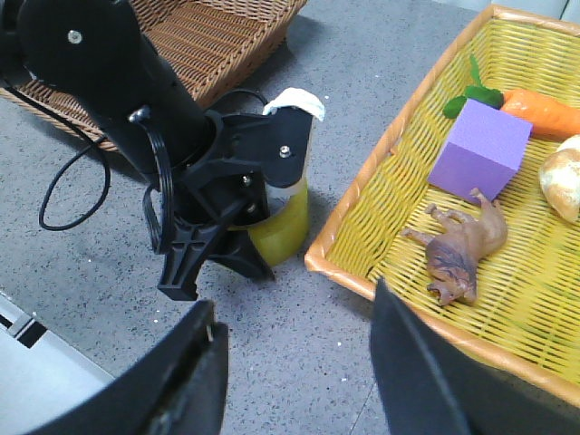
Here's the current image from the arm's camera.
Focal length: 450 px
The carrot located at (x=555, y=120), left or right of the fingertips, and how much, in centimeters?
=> Something like 25.2 cm right.
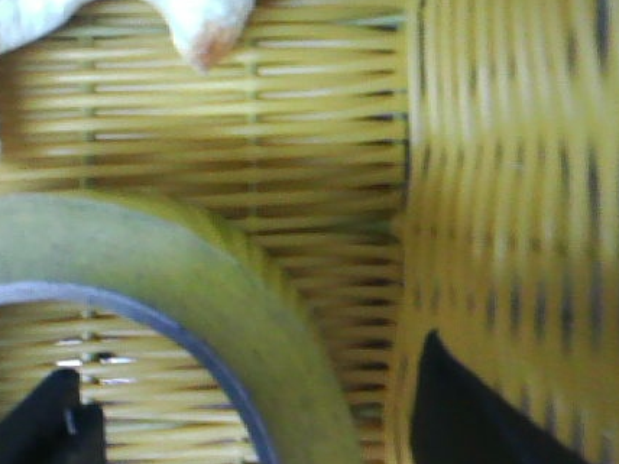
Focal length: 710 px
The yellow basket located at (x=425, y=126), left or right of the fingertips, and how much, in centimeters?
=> Something like 3.9 cm right.
